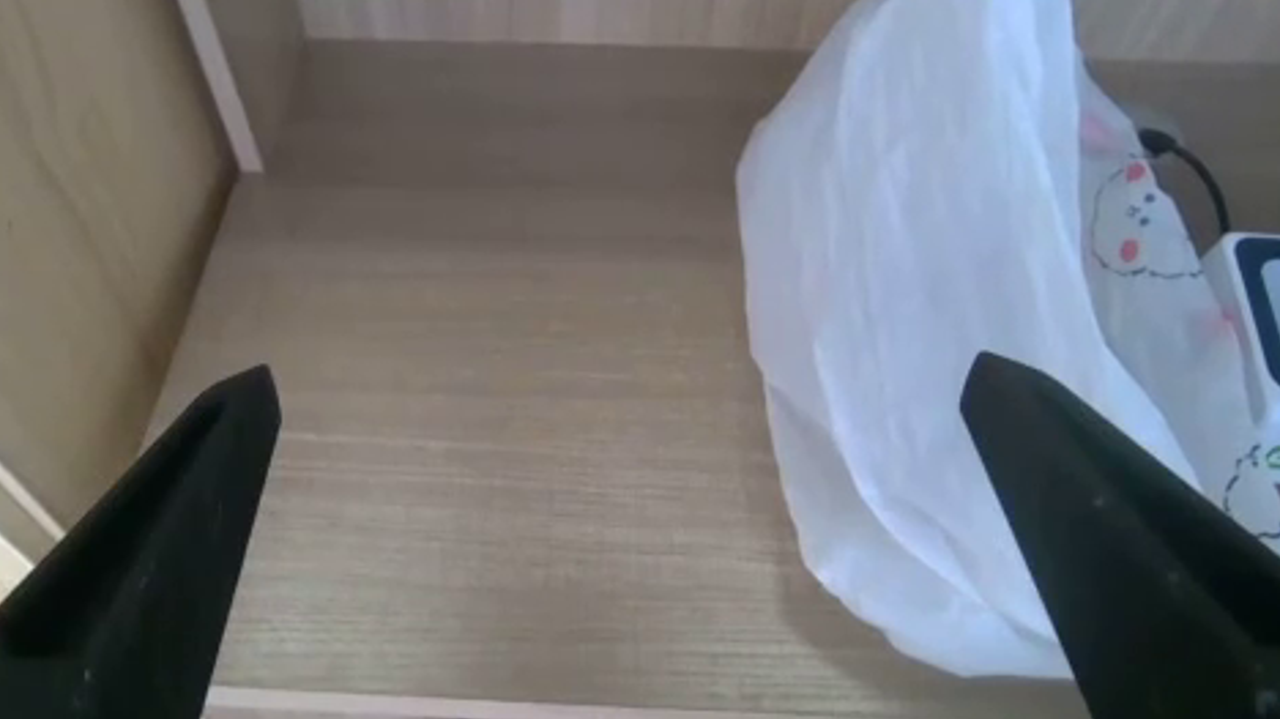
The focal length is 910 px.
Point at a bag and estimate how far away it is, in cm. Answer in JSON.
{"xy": [961, 225], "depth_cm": 32.7}
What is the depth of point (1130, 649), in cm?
8.9
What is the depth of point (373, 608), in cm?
39.5
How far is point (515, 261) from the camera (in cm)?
51.2
